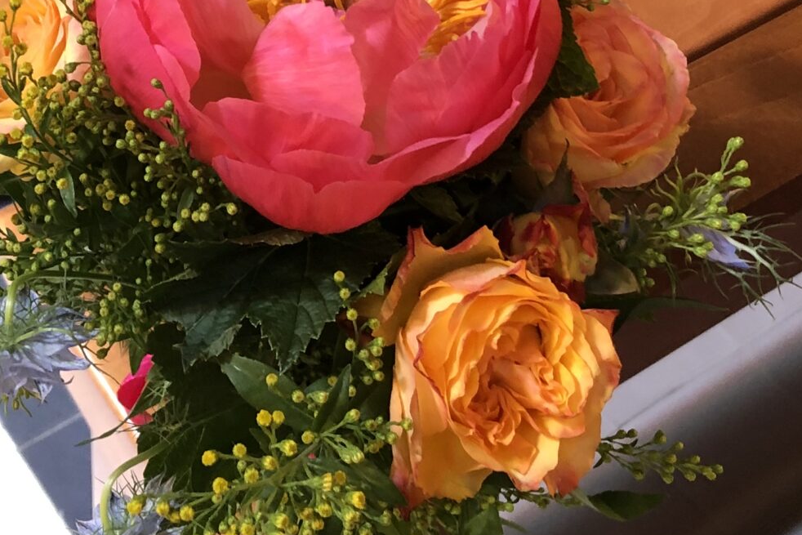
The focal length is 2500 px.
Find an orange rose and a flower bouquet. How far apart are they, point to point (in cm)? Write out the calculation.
Orange rose: at (490, 372), depth: about 74.4 cm
Flower bouquet: at (269, 67), depth: about 73.6 cm
Difference across the image: about 11.2 cm
Depth difference = 74.4 - 73.6 = 0.8 cm
Straight-line distance = sqrt(difference across the image^2 + depth difference^2) = sqrt(11.2^2 + 0.8^2) = 11.2 cm
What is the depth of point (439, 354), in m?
0.74
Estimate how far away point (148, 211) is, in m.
0.78
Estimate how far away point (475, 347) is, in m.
0.74
